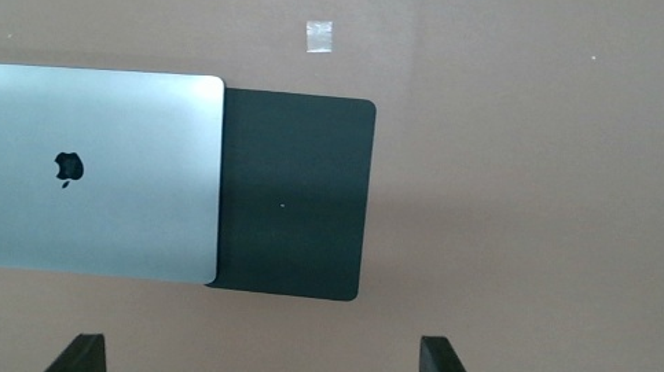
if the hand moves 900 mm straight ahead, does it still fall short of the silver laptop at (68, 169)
No
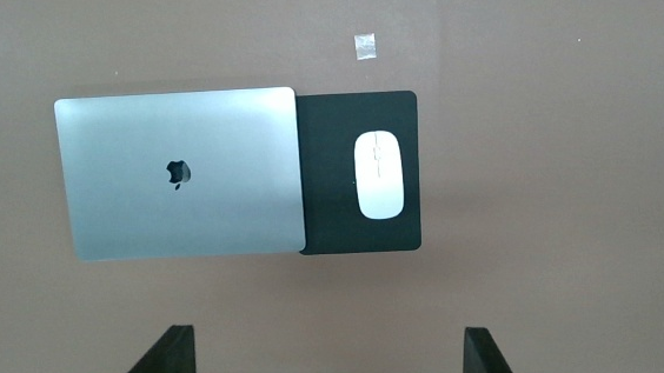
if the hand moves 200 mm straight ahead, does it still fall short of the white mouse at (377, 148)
Yes
